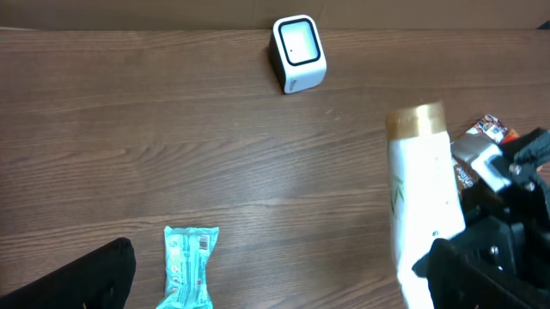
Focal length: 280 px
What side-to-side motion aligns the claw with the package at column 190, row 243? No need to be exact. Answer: left: 14 centimeters
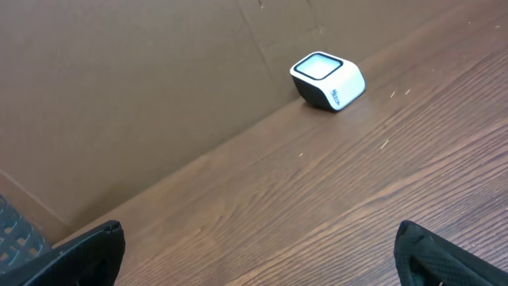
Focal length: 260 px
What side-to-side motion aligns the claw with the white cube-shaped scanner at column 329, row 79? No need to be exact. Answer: right: 14 centimeters
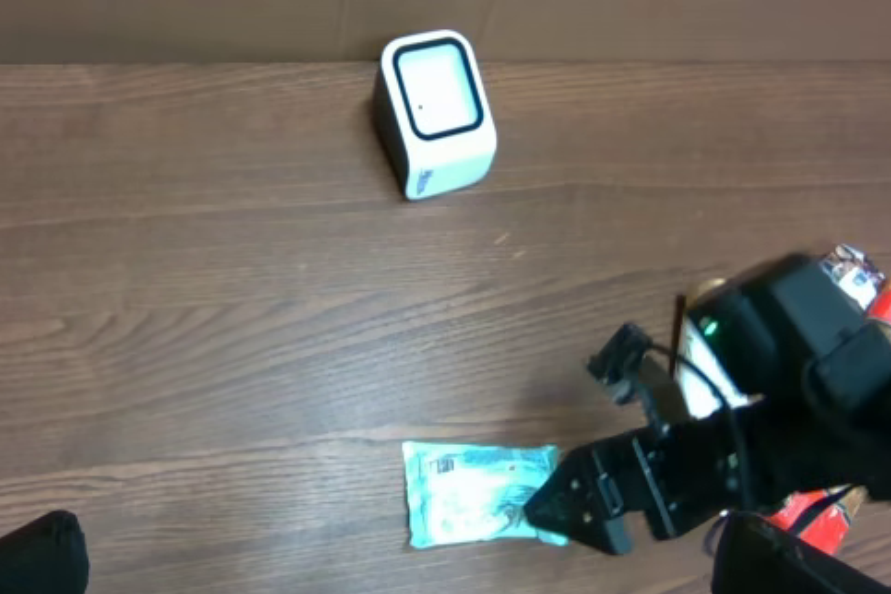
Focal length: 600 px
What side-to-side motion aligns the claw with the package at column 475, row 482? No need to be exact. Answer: right: 7 centimeters
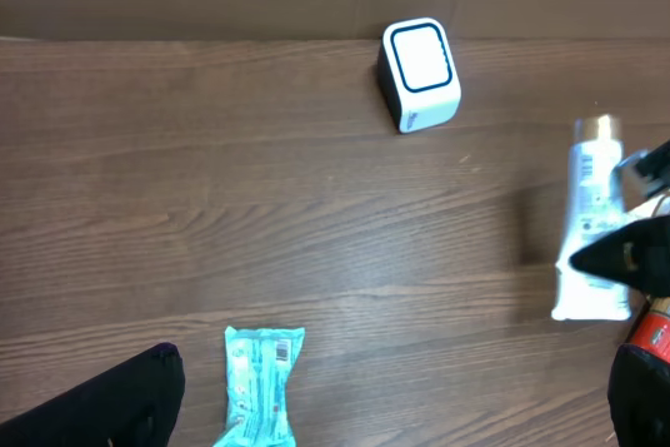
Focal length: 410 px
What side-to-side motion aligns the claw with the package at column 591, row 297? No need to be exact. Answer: right: 21 centimeters
